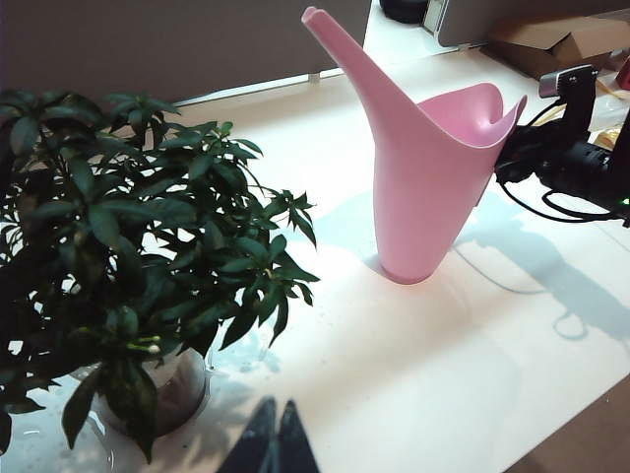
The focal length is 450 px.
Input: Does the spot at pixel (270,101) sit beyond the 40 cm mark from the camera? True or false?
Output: true
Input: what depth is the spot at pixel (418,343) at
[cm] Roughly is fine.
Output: 52 cm
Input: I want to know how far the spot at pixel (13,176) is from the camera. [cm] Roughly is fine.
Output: 20 cm
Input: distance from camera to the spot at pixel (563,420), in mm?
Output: 476 mm
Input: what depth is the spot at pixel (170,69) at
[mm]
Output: 710 mm
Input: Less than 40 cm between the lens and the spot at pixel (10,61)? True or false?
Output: false
